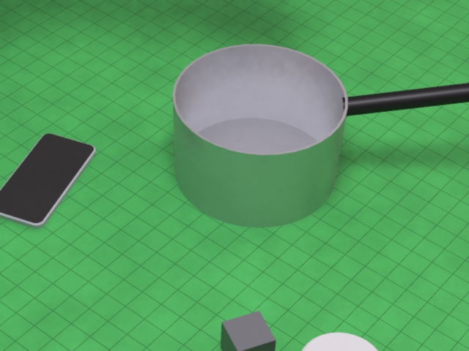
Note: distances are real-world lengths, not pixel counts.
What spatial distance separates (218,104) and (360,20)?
0.312 metres

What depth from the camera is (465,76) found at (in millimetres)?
1569

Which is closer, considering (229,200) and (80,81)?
(229,200)

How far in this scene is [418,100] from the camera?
1330 mm

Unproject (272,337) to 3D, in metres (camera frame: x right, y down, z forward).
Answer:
(0.038, 0.162, 1.174)

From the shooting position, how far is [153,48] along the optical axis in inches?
62.44

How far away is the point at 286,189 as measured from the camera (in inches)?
51.49

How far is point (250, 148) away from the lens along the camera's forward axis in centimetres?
143.8

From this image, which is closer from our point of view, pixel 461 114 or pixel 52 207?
pixel 52 207

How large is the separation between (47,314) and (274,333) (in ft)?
0.788

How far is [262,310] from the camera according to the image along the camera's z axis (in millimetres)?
1254

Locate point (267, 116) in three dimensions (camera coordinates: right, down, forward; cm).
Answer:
(4.1, -7.4, 147.9)

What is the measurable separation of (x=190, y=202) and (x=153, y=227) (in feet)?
0.190

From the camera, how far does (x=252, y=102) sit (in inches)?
57.66

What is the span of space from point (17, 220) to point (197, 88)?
0.267 m

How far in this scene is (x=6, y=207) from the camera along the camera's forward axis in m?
1.341

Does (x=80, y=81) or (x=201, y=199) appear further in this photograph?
(x=80, y=81)
